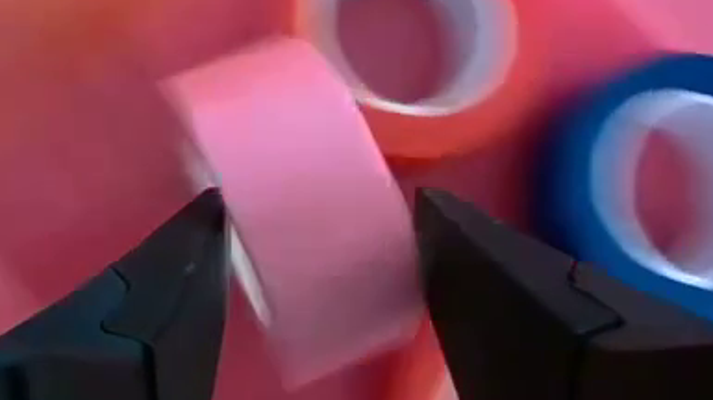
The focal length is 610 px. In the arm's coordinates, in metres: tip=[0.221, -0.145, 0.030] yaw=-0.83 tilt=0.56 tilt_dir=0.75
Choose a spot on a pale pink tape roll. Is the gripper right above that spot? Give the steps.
Pale pink tape roll: at (300, 223)
Where the gripper would land: (337, 223)
Error right in the image ≈ -0.007 m
Error up in the image ≈ 0.000 m
Image right, in the arm's axes = (cos(yaw), sin(yaw)) = (cos(-0.83), sin(-0.83)) = (0.675, -0.738)
Image up, in the arm's axes = (-sin(yaw), cos(yaw)) = (0.738, 0.675)
Move = error right * image right + error up * image up = -0.007 * (0.675, -0.738) + 0.000 * (0.738, 0.675) = (-0.005, 0.005) m
New position = tip + move = (0.221, -0.145) + (-0.005, 0.005) = (0.216, -0.140) m
Length of the move = sqrt((-0.005)^2 + 0.005^2) = 0.007 m
Lined up (within 0.02 m)? 0.007 < 0.02, so yes
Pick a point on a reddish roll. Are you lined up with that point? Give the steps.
Reddish roll: at (410, 17)
Where the gripper would land: (337, 223)
Error right in the image ≈ 0.024 m
Error up in the image ≈ 0.056 m
Image right, in the arm's axes = (cos(yaw), sin(yaw)) = (cos(-0.83), sin(-0.83)) = (0.675, -0.738)
Image up, in the arm's axes = (-sin(yaw), cos(yaw)) = (0.738, 0.675)
Move = error right * image right + error up * image up = 0.024 * (0.675, -0.738) + 0.056 * (0.738, 0.675) = (0.058, 0.020) m
New position = tip + move = (0.221, -0.145) + (0.058, 0.020) = (0.279, -0.125) m
Length of the move = sqrt(0.058^2 + 0.020^2) = 0.061 m
Lined up (within 0.02 m)? 0.061 >= 0.02, so no
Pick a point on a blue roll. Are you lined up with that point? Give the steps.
Blue roll: at (689, 184)
Where the gripper would land: (337, 223)
Error right in the image ≈ 0.099 m
Error up in the image ≈ 0.012 m
Image right, in the arm's axes = (cos(yaw), sin(yaw)) = (cos(-0.83), sin(-0.83)) = (0.675, -0.738)
Image up, in the arm's axes = (-sin(yaw), cos(yaw)) = (0.738, 0.675)
Move = error right * image right + error up * image up = 0.099 * (0.675, -0.738) + 0.012 * (0.738, 0.675) = (0.076, -0.065) m
New position = tip + move = (0.221, -0.145) + (0.076, -0.065) = (0.297, -0.210) m
Length of the move = sqrt(0.076^2 + (-0.065)^2) = 0.100 m
Lined up (within 0.02 m)? 0.100 >= 0.02, so no
